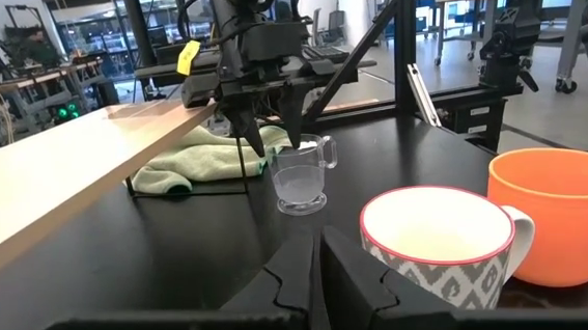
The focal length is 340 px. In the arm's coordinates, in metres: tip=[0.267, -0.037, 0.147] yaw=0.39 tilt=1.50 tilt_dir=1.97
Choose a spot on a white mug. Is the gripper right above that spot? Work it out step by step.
White mug: pixel (439, 250)
Where the gripper would land: below the picture
Offset right in the picture ≈ 0.063 m
Offset up in the picture ≈ 0.052 m
Picture right, in the arm's axes = (cos(yaw), sin(yaw)) = (cos(0.39), sin(0.39)) = (0.925, 0.380)
Picture up, in the arm's axes = (-sin(yaw), cos(yaw)) = (-0.380, 0.925)
Move = offset right × picture right + offset up × picture up = 0.063 × (0.925, 0.380) + 0.052 × (-0.380, 0.925) = (0.039, 0.072) m
New position = tip + move = (0.267, -0.037) + (0.039, 0.072) = (0.306, 0.035) m
Length of the move = √(0.039² + 0.072²) = 0.082 m
Lined up (within 0.02 m)? 0.082 ≥ 0.02, so no
